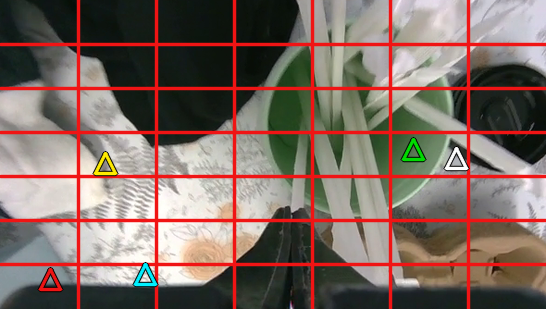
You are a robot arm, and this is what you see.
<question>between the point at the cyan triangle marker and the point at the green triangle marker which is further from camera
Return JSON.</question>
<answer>{"answer": "point at the cyan triangle marker"}</answer>
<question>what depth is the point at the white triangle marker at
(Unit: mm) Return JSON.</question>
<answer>{"answer_mm": 382}</answer>
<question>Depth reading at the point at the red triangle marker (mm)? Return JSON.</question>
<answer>{"answer_mm": 378}</answer>
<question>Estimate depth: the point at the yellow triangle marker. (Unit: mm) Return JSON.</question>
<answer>{"answer_mm": 378}</answer>
